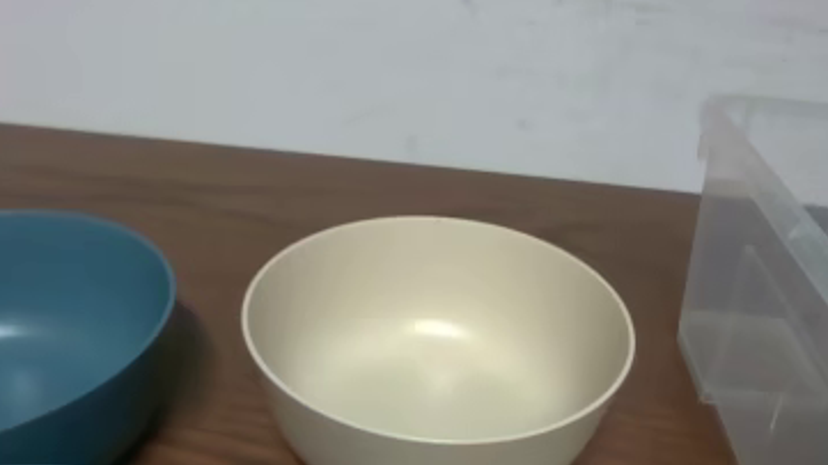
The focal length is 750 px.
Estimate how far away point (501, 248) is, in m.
0.39
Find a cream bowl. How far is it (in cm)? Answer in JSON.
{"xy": [439, 335], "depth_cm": 39.9}
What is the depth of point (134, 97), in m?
0.61
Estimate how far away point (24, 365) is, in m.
0.36
